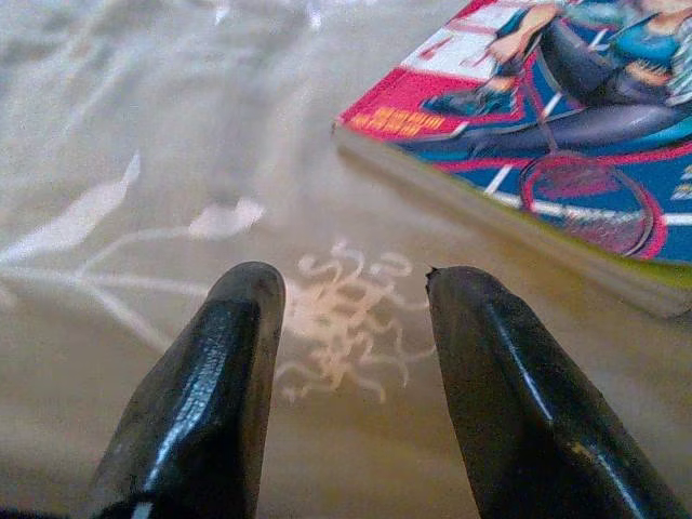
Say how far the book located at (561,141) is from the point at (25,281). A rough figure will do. 18 centimetres
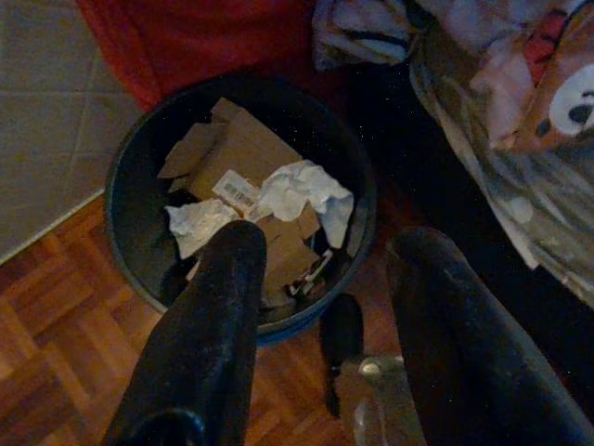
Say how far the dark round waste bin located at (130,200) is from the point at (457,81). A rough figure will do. 34 centimetres
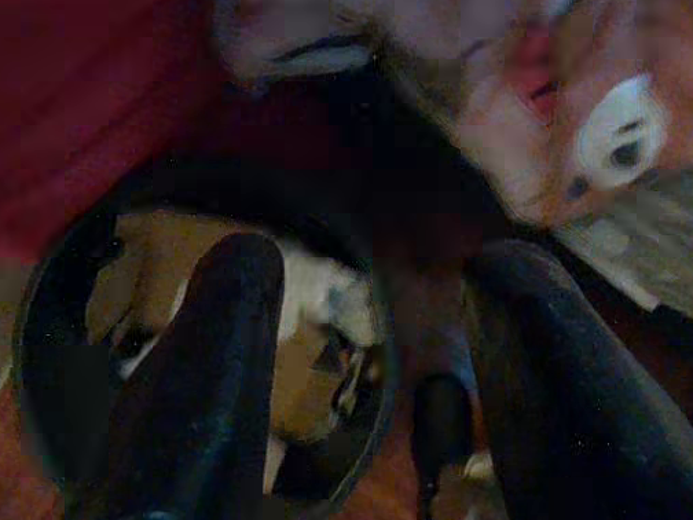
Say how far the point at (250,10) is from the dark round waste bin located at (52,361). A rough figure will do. 28 centimetres
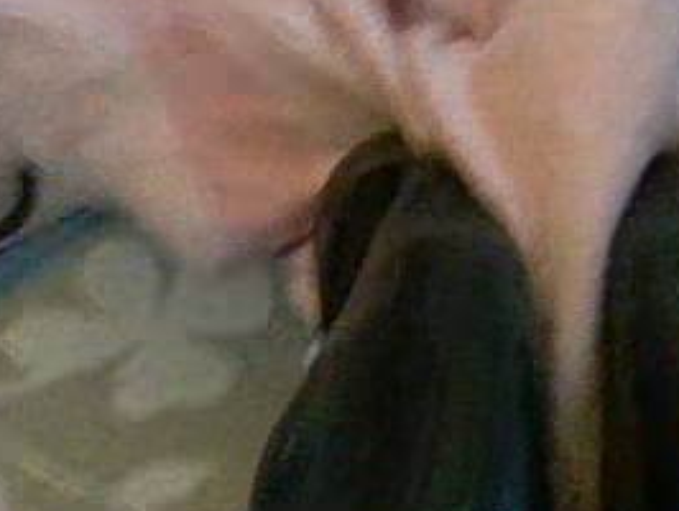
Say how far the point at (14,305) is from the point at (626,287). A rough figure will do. 16 centimetres
